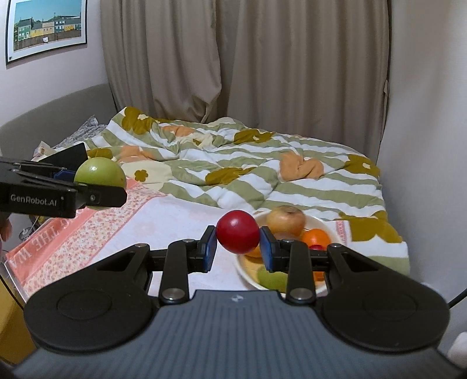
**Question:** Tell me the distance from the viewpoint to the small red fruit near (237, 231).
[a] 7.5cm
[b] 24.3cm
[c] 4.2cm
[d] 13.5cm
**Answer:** d

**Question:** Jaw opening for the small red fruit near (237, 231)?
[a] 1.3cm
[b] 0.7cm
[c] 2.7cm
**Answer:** c

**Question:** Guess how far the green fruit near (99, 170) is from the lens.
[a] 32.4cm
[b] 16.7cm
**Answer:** b

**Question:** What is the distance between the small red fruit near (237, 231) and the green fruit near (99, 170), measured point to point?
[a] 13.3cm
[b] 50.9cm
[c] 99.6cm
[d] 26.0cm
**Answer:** a

